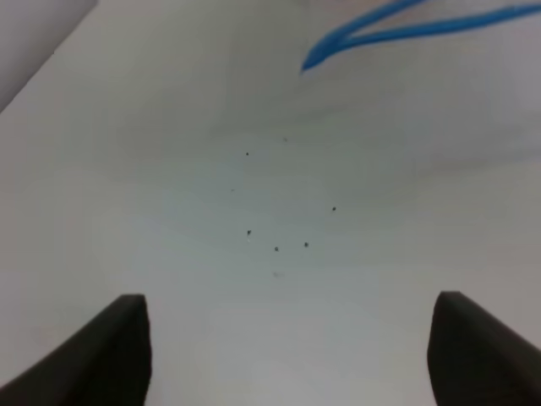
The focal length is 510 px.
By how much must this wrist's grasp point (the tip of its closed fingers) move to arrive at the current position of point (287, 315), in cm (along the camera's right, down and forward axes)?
(0.5, 4.6, 23.4)

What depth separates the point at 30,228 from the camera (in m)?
0.50

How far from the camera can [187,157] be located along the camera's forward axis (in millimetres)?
436

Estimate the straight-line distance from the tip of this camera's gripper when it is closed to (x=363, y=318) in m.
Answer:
0.23

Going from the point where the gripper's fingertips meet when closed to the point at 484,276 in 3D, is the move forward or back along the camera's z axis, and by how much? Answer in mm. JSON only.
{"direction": "forward", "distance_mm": 196}

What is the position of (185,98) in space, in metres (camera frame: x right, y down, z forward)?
(-0.079, -0.095, 0.454)

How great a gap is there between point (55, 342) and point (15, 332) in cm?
5.2

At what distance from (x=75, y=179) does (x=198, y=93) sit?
0.15m

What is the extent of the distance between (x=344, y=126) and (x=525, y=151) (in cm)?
12.2

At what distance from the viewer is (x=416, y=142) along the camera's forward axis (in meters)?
0.35

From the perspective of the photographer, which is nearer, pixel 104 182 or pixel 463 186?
pixel 463 186

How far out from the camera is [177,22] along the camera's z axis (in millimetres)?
480

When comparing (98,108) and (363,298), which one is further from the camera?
(98,108)

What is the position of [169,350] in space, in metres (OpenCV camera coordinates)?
(-0.080, 0.109, 0.391)

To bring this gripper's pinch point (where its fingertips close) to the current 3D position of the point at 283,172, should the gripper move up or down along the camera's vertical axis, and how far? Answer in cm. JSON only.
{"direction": "up", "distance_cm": 5.6}

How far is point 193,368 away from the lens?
379mm

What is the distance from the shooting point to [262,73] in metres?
0.42

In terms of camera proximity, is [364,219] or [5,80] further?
[5,80]

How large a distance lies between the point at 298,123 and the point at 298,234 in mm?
89

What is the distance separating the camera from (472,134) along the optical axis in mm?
337

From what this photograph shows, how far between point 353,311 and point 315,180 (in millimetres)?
98

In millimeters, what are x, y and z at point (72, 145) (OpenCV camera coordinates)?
(-197, -59, 502)

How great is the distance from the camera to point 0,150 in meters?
0.55

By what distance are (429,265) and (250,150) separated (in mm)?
166

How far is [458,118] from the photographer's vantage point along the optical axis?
1.126 ft
